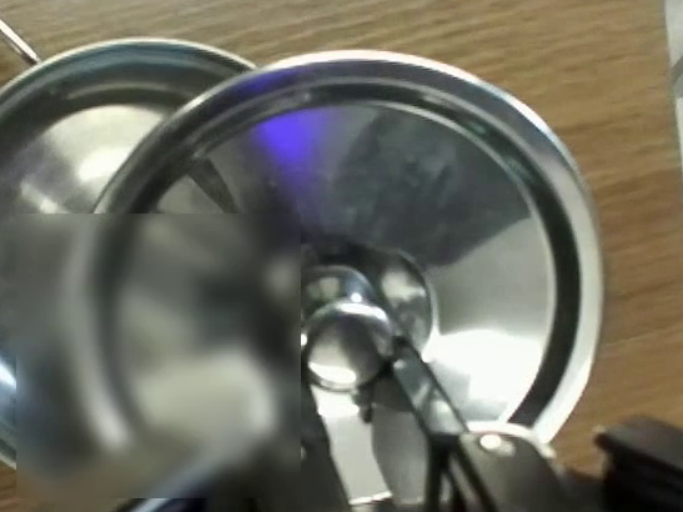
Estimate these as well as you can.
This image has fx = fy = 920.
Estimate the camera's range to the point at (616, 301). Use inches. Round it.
roughly 10in
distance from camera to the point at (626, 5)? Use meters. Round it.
roughly 0.25m
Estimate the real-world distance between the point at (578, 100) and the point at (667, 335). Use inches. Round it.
roughly 3in
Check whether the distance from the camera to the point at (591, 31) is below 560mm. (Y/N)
Y
